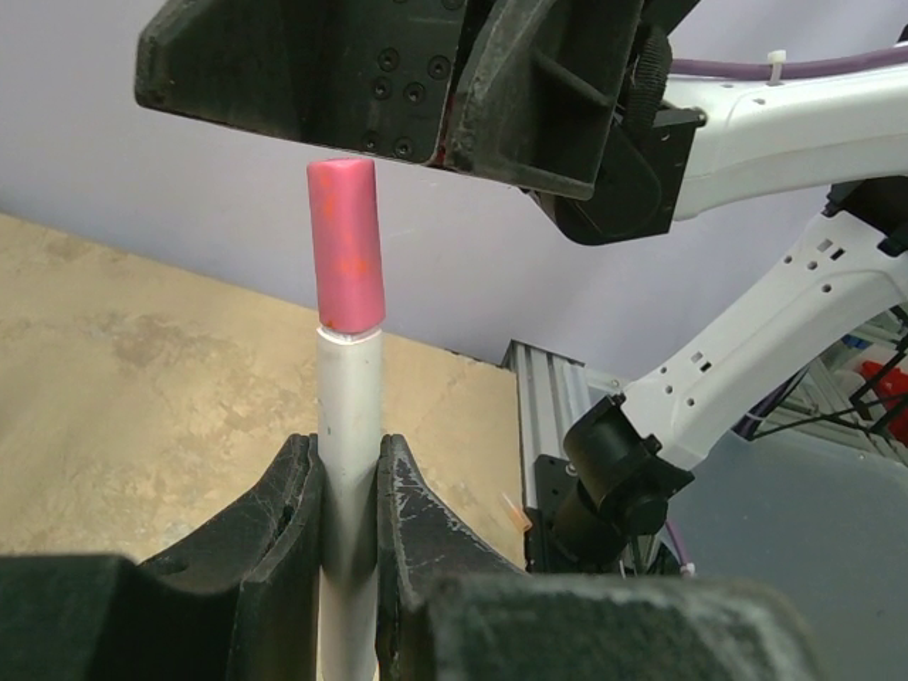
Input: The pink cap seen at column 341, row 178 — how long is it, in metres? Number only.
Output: 0.030
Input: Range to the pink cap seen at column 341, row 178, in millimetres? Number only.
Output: 104
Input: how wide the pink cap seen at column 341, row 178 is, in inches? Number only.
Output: 0.5
